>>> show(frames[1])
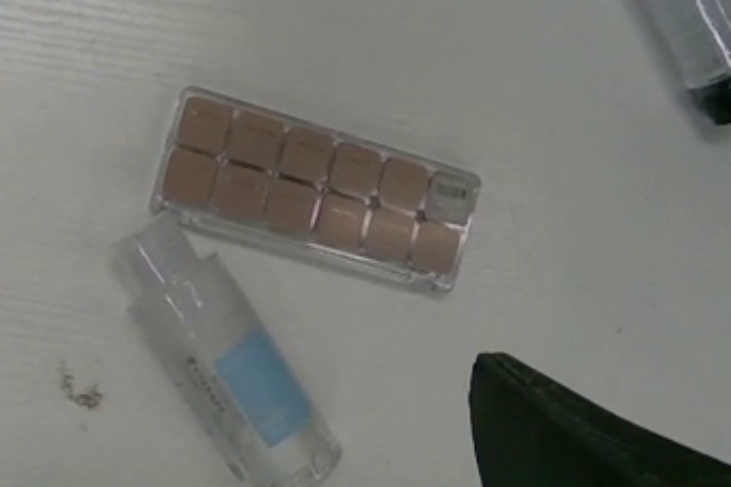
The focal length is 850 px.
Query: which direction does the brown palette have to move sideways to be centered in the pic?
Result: right
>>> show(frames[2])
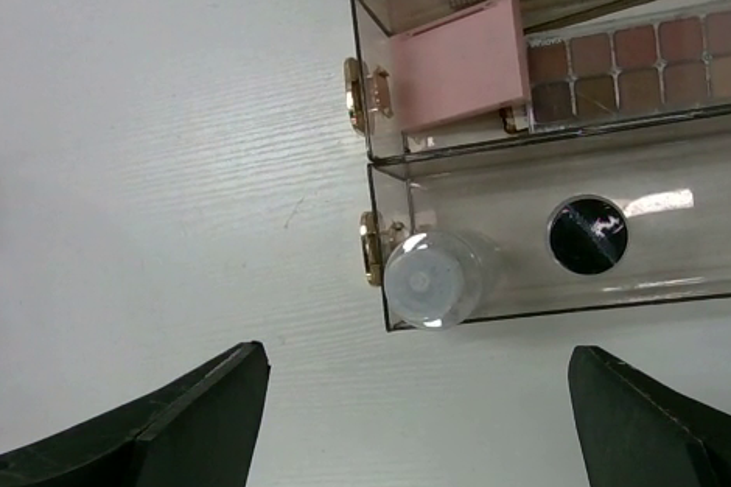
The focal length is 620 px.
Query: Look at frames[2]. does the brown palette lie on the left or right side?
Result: right
